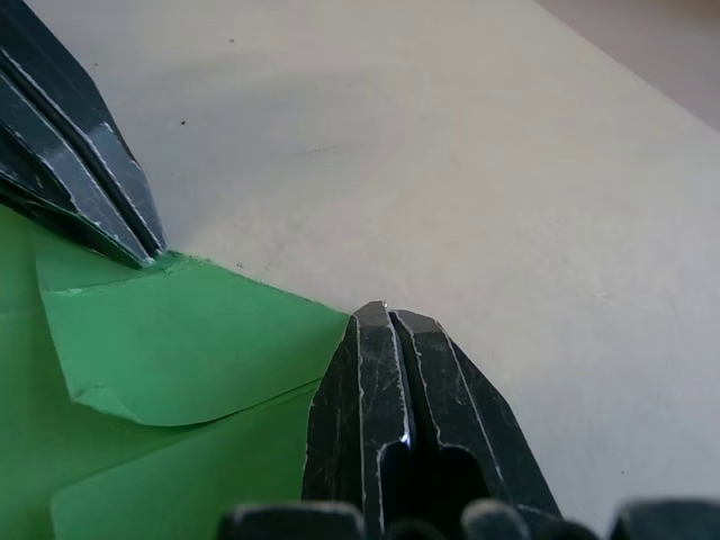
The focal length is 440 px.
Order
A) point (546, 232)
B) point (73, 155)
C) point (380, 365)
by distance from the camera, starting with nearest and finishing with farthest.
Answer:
point (380, 365) → point (73, 155) → point (546, 232)

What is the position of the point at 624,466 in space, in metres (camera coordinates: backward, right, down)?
(-0.091, 0.056, 0.042)

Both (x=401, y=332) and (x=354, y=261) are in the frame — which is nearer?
(x=401, y=332)

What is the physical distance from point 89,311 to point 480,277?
96mm

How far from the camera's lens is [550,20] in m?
0.220

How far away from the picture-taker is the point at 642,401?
0.101 metres

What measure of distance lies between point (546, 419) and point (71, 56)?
0.134 metres

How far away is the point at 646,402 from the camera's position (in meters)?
0.101

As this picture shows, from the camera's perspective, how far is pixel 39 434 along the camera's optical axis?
0.080 meters

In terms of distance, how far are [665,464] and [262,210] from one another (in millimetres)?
114

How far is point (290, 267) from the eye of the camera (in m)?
0.114

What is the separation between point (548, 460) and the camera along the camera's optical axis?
3.54 inches

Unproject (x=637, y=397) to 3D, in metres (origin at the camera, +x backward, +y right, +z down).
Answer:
(-0.102, 0.065, 0.030)

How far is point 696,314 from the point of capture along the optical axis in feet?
0.392

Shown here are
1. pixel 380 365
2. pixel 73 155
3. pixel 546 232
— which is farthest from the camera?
pixel 546 232

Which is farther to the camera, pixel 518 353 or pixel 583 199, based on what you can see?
pixel 583 199

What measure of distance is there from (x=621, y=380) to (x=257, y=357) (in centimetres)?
8.6

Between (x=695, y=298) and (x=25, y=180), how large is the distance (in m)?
0.169

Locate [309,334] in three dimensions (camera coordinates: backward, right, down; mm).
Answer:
(-101, -12, 15)

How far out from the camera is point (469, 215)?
0.434ft

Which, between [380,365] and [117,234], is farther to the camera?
[117,234]

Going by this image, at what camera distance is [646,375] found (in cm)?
10.6

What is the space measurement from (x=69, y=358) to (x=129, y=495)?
0.105ft
